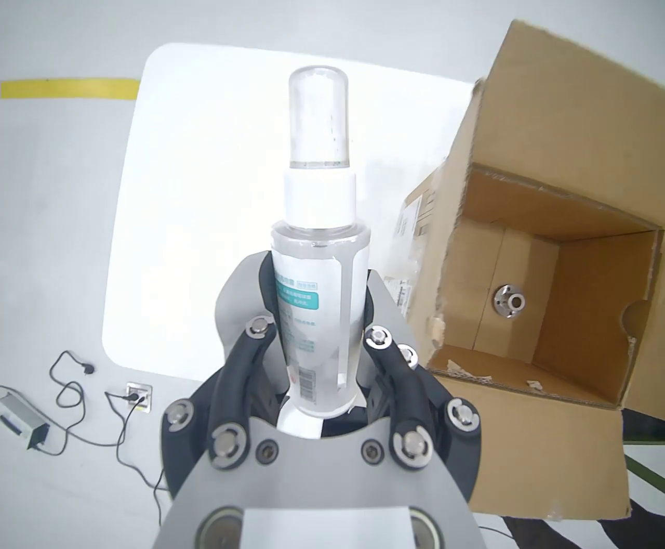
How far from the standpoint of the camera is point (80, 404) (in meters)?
1.044

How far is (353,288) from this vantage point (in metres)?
0.104

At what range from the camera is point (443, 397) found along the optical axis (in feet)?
0.260

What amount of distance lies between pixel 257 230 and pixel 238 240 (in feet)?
0.124

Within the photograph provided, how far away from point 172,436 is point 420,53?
1454 millimetres

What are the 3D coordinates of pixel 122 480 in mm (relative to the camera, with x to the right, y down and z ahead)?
(-917, 925, 1031)

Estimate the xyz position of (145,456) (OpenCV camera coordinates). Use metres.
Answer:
(-0.795, 0.798, 1.038)

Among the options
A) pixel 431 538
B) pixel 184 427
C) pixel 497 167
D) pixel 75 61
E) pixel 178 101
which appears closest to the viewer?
pixel 431 538

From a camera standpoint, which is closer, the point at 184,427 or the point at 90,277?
the point at 184,427

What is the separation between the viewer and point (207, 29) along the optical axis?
0.997 m

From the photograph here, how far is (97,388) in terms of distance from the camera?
1048mm

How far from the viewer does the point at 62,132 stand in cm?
104.9

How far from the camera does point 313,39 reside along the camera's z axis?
1.003 m

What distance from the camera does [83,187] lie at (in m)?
1.059

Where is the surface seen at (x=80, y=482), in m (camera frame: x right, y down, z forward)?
(-1.140, 0.963, 1.024)

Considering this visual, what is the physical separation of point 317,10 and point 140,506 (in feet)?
7.722

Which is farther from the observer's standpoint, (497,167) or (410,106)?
(410,106)

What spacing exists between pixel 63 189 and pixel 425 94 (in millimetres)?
1519

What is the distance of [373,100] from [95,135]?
4.405 feet

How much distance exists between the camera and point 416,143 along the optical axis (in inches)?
16.51

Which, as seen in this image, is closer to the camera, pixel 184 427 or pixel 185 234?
pixel 184 427

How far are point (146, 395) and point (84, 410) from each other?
0.320 m

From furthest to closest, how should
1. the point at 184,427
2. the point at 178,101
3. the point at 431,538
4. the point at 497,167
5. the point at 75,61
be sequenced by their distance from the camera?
the point at 75,61, the point at 178,101, the point at 497,167, the point at 184,427, the point at 431,538
